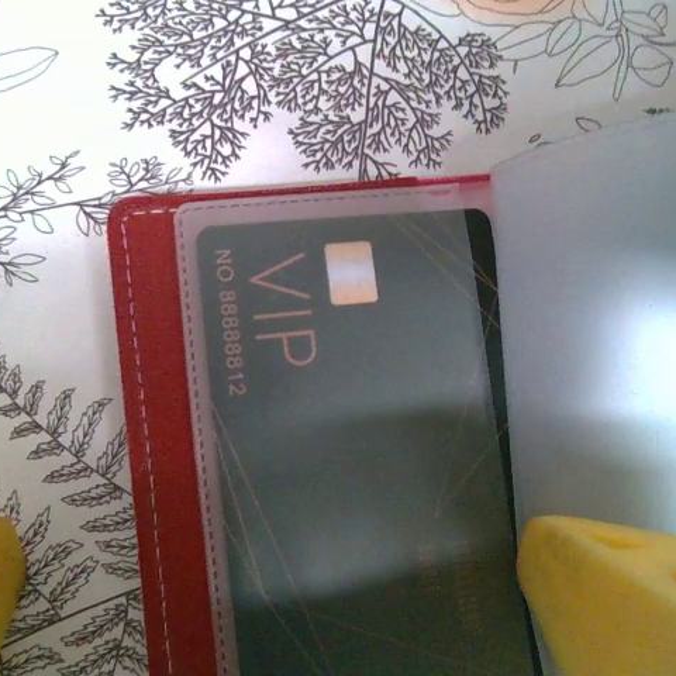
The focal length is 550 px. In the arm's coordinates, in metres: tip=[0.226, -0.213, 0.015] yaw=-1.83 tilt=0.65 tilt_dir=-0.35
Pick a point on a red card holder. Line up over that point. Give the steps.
Red card holder: at (180, 618)
Where the gripper would land: (288, 539)
Error right in the image ≈ -0.019 m
Error up in the image ≈ -0.012 m
Image right, in the arm's axes = (cos(yaw), sin(yaw)) = (cos(-1.83), sin(-1.83)) = (-0.256, -0.967)
Image up, in the arm's axes = (-sin(yaw), cos(yaw)) = (0.967, -0.256)
Move = error right × image right + error up × image up = -0.019 × (-0.256, -0.967) + (-0.012) × (0.967, -0.256) = (-0.007, 0.021) m
Target = tip + move = (0.226, -0.213) + (-0.007, 0.021) = (0.219, -0.192) m
Distance to move = √((-0.007)² + 0.021²) = 0.022 m
Lined up before the move (within 0.02 m)? 0.022 ≥ 0.02, so no
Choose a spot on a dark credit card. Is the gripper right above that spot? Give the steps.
Dark credit card: at (352, 327)
Where the gripper would land: (288, 539)
Error right in the image ≈ 0.011 m
Error up in the image ≈ 0.035 m
Image right, in the arm's axes = (cos(yaw), sin(yaw)) = (cos(-1.83), sin(-1.83)) = (-0.256, -0.967)
Image up, in the arm's axes = (-sin(yaw), cos(yaw)) = (0.967, -0.256)
Move = error right × image right + error up × image up = 0.011 × (-0.256, -0.967) + 0.035 × (0.967, -0.256) = (0.031, -0.020) m
Target = tip + move = (0.226, -0.213) + (0.031, -0.020) = (0.257, -0.233) m
Distance to move = √(0.031² + (-0.020)²) = 0.037 m
Lined up (within 0.02 m)? 0.037 ≥ 0.02, so no
